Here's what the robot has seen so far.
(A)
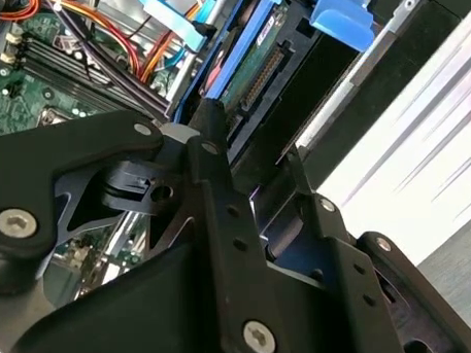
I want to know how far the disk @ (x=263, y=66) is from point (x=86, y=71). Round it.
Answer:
0.27 meters
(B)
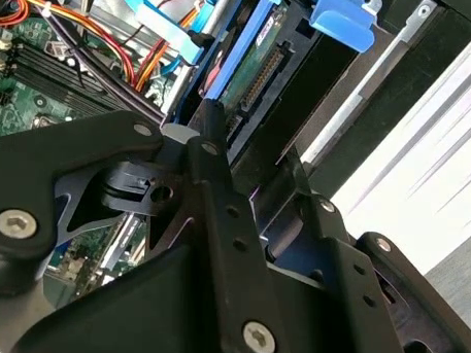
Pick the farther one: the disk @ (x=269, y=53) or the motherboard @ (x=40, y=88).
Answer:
the motherboard
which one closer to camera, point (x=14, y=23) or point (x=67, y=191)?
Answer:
point (x=67, y=191)
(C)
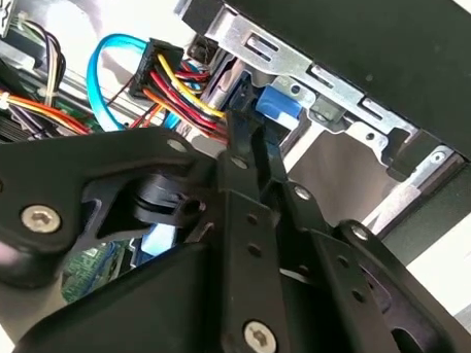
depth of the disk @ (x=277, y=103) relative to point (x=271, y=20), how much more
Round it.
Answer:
0.03 meters
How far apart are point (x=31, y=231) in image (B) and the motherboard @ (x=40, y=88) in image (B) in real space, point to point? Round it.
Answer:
0.33 meters
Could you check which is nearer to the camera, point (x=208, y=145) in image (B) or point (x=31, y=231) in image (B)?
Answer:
point (x=31, y=231) in image (B)
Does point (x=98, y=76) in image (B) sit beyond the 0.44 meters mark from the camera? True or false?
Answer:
false
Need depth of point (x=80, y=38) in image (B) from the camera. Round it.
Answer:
0.28 meters
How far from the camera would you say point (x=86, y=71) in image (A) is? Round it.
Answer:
0.36 meters
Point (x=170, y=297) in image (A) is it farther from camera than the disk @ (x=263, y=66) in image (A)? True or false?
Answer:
false
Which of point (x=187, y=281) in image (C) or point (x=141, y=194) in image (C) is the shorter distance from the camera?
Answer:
point (x=187, y=281) in image (C)
